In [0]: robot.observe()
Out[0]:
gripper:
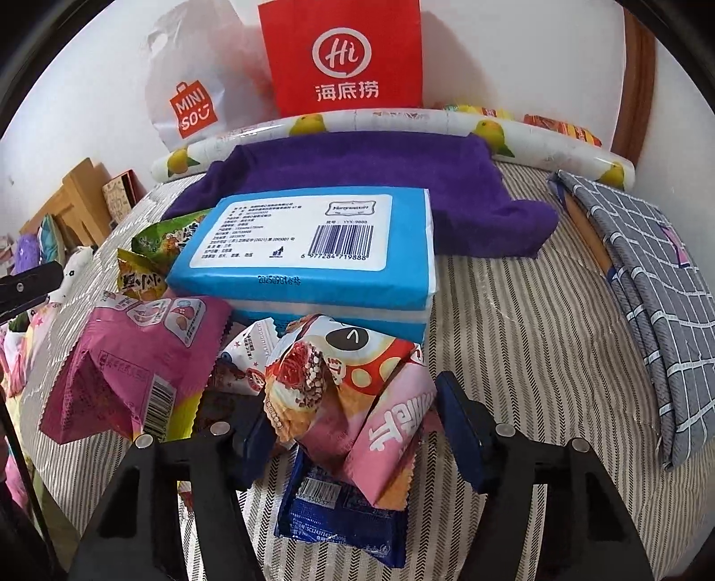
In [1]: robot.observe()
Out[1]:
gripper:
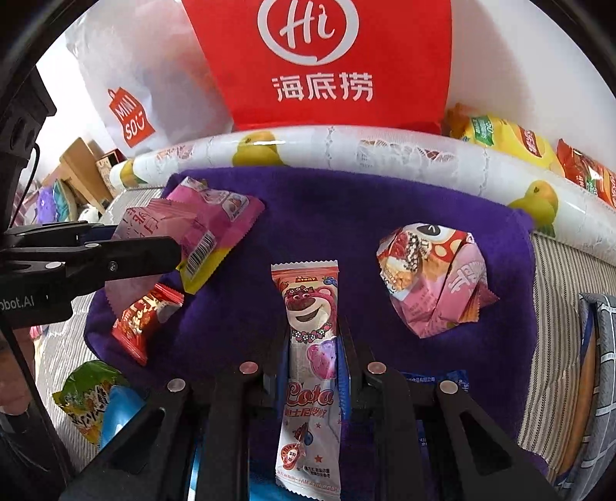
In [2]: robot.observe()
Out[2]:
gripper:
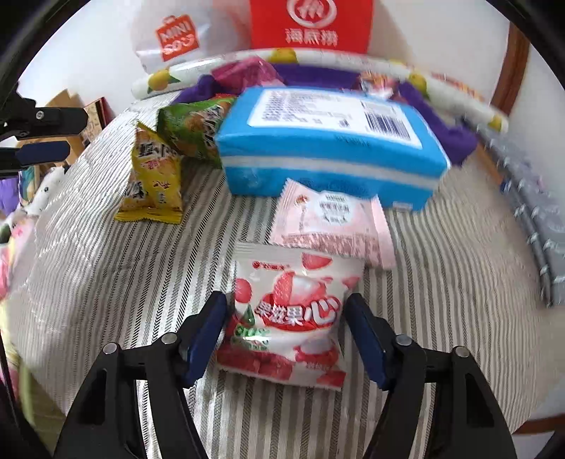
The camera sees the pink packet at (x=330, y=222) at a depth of five inches.
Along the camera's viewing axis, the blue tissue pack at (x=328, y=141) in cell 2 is five inches out.
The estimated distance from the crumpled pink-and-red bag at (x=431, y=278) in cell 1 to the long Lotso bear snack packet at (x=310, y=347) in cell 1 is three inches.
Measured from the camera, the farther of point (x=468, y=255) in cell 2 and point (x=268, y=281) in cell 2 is point (x=468, y=255) in cell 2.
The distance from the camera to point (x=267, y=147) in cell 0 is thirteen inches.
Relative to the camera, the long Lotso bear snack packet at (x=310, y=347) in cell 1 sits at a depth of four inches.
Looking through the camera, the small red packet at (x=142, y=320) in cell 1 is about six inches away.
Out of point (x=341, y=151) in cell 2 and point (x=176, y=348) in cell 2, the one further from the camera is point (x=341, y=151) in cell 2.
